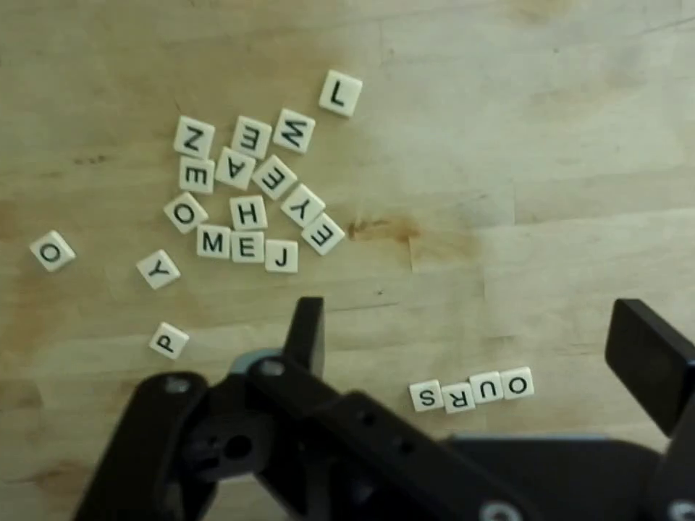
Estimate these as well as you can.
Query: Could you estimate how much farther the spot at (352, 315) is from the camera than the spot at (421, 465)? Roughly is fine. Spell it out.
Result: Twenty-four centimetres
Query: Does the spot at (41, 379) fall at a range of less than 18 centimetres from the camera? Return a boolean.
Result: False
Query: The spot at (421, 465) and the spot at (308, 399): distance? Roughly is fine. Spell it out.
Result: Three centimetres
Query: Camera distance of the spot at (272, 228)? Roughly is fine. Spell it out.
Result: Thirty-one centimetres
Query: Which object has the greater depth, the spot at (222, 156) or the spot at (308, 399)?
Result: The spot at (222, 156)
Query: Between the spot at (272, 228) and the spot at (593, 72), what's the distance? Roughly is fine. Spell it out.
Result: Nineteen centimetres
Query: Find the depth of the spot at (593, 72). Roughly is fine. Spell it out.
Result: Twenty-seven centimetres
Query: What's the 3D distance the spot at (352, 315) to the spot at (41, 379)? Roughly is fine. Spell it out.
Result: Twenty centimetres
